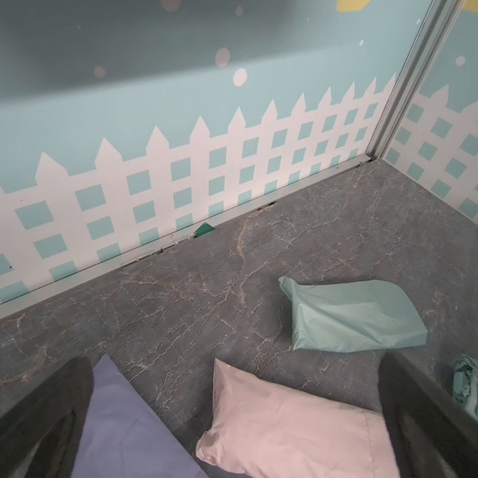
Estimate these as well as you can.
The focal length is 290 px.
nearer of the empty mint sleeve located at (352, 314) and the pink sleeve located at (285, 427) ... pink sleeve
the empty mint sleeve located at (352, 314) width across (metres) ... 0.08
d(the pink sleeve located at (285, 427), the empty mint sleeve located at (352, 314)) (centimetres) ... 15
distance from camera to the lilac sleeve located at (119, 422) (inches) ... 10
